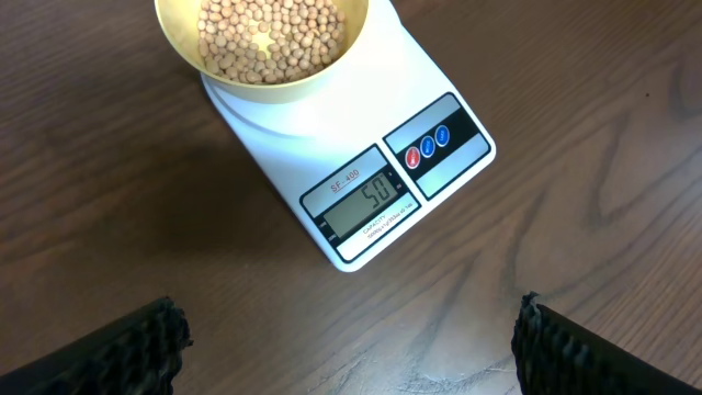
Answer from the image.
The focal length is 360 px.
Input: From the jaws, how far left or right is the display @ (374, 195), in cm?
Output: Right 1.4 centimeters
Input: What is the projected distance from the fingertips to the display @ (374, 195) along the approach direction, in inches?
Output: 5.9 inches
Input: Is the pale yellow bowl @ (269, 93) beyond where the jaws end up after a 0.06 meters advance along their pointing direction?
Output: Yes
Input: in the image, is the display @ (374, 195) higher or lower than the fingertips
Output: Higher
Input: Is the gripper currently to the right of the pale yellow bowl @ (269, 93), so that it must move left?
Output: Yes
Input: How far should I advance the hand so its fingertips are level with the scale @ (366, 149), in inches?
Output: 6.5 inches
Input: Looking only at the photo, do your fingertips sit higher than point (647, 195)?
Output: No
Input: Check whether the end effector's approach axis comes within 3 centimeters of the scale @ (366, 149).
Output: Yes
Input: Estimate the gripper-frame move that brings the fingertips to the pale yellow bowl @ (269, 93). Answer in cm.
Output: Left 4.6 centimeters, up 3.8 centimeters, forward 12.9 centimeters
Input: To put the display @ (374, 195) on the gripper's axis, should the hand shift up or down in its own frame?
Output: Down
